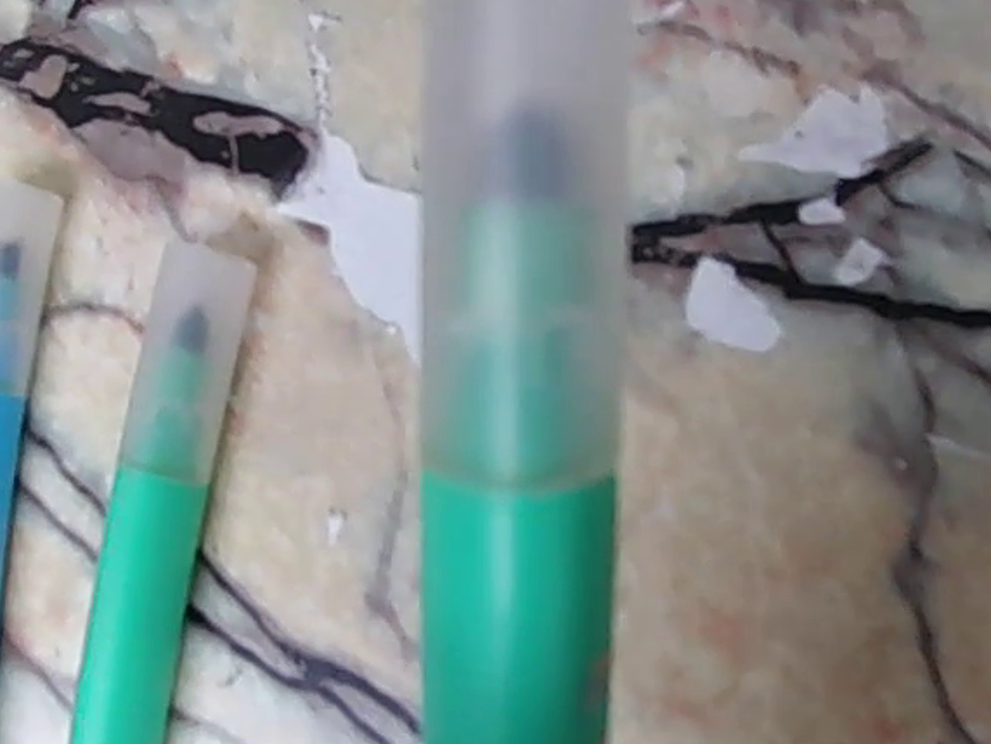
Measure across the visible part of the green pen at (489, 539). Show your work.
Real span ≈ 1.3 cm
Endpoints: (422, 538), (611, 541)
Apparent span = sqrt((611 - 422)^2 + (541 - 538)^2) = 189 px
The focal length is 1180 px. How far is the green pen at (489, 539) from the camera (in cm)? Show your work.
Depth = focal length * real span / apparent span = 1180 * 1.3 / 189 = 8.1 cm
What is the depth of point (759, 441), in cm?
16.1
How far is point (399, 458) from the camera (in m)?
0.17
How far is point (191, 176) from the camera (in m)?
0.19
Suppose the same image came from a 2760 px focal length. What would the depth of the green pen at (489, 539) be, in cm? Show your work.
Depth = focal length * real span / apparent span = 2760 * 1.3 / 189 = 19.0 cm
